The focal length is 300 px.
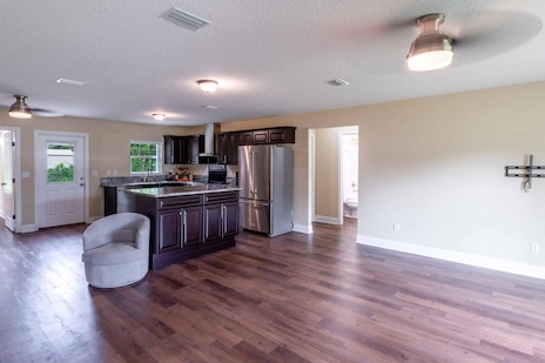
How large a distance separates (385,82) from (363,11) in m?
2.00

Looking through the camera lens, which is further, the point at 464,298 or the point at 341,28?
the point at 464,298

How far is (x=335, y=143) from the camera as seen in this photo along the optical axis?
23.2 ft

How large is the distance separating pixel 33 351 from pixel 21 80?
9.93 ft

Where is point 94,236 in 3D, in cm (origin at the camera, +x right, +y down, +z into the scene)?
(-220, 67, 358)

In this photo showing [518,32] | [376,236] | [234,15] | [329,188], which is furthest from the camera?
[329,188]

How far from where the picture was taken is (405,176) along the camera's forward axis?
494 centimetres

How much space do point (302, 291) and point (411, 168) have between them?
2762 millimetres

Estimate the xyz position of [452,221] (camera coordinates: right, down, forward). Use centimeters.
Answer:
(263, 57, 459)

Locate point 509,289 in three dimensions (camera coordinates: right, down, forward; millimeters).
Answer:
(2702, 1223, 3680)

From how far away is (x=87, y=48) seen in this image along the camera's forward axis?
2.45 m

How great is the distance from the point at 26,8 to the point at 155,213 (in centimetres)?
279

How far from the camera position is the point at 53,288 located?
11.0 feet

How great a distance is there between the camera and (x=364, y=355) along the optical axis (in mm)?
2400

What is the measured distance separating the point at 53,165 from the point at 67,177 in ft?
1.32

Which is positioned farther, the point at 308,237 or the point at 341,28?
the point at 308,237

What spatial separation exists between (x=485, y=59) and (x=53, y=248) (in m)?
6.47

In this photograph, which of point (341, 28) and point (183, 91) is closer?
point (341, 28)

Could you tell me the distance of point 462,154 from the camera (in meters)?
4.45

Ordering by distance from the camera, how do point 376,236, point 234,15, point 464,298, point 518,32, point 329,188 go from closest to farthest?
1. point 234,15
2. point 518,32
3. point 464,298
4. point 376,236
5. point 329,188

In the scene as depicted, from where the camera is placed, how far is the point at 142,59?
2724 mm

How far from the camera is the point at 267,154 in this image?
5867mm

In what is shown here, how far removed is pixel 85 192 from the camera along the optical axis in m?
6.75
